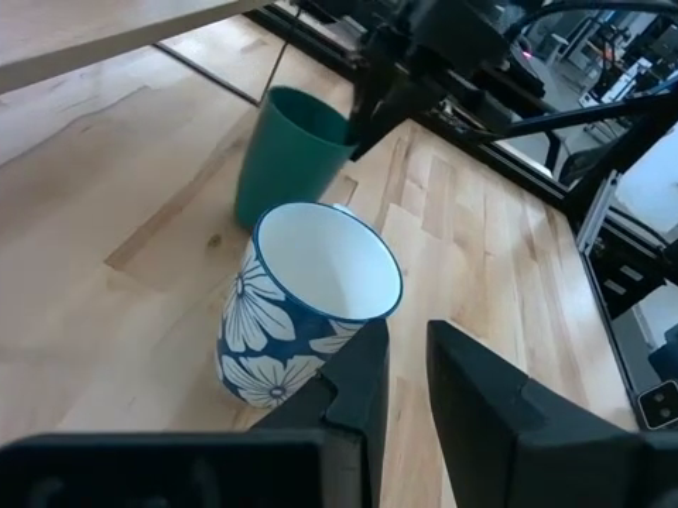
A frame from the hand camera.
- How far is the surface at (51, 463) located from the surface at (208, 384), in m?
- Best guess: 0.229 metres.
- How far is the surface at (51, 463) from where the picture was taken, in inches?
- Around 1.4 inches.
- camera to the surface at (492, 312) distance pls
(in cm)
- Approximately 46.8 centimetres.
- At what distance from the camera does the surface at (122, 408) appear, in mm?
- 227 millimetres, roughly.
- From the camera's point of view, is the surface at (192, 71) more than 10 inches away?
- yes
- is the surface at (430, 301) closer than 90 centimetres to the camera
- yes
